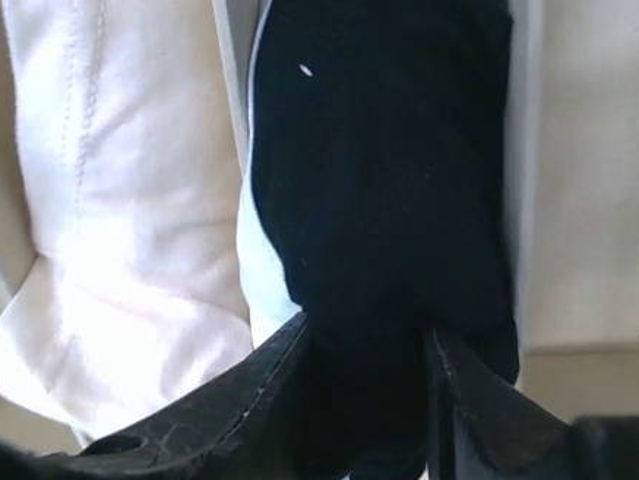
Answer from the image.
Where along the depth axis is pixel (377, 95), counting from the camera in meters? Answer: 0.125 m
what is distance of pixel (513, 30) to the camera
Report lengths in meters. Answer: 0.135 m
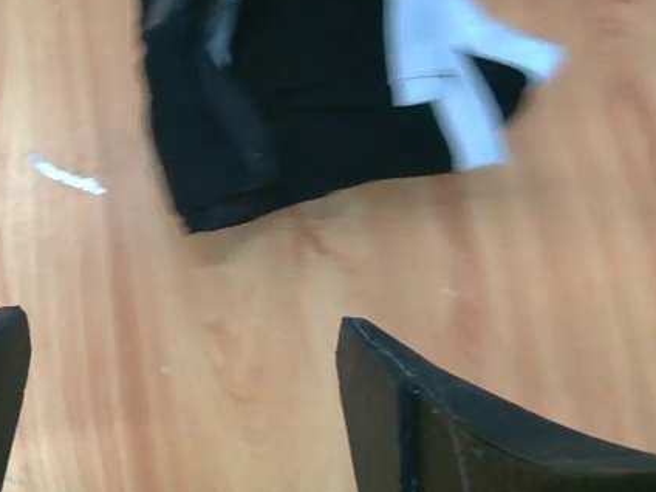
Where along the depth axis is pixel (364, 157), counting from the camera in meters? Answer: 0.272 m
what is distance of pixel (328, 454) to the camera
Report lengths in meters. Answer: 0.261 m
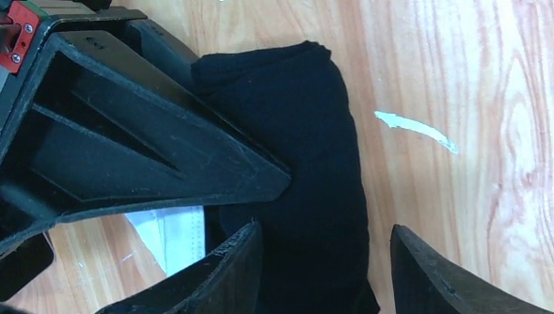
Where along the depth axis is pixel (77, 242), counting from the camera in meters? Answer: 0.225 m
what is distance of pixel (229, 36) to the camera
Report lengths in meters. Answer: 0.177 m
